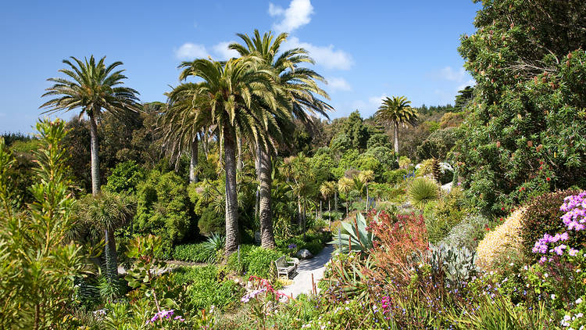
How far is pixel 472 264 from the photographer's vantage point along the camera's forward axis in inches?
175

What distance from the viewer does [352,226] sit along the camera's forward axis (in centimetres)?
677

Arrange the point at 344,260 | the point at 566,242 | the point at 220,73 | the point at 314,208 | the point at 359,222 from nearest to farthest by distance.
1. the point at 566,242
2. the point at 344,260
3. the point at 359,222
4. the point at 220,73
5. the point at 314,208

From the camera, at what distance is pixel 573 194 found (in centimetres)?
573

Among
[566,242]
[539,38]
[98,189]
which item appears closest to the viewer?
[566,242]

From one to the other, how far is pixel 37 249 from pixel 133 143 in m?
25.0

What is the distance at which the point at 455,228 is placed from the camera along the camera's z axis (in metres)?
9.13

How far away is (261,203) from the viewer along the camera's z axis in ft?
46.1

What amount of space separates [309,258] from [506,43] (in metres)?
10.7

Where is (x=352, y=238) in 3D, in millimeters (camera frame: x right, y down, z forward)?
(1224, 1513, 6594)

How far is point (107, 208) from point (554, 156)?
13183mm

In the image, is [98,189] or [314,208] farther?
[314,208]

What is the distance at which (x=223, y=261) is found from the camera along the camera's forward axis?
14422 millimetres

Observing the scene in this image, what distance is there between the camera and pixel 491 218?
8961mm

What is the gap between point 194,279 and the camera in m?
11.1

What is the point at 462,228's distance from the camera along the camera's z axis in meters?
8.94

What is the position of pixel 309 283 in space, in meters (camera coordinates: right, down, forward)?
(0.57, 4.00, 10.88)

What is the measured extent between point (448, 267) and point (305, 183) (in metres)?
13.7

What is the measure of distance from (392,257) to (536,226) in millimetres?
2760

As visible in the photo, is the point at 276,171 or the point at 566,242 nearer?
the point at 566,242

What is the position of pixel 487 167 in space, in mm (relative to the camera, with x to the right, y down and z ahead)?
(5323, 75, 8789)

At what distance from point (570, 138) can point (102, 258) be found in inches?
660

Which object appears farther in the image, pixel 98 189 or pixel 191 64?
pixel 98 189
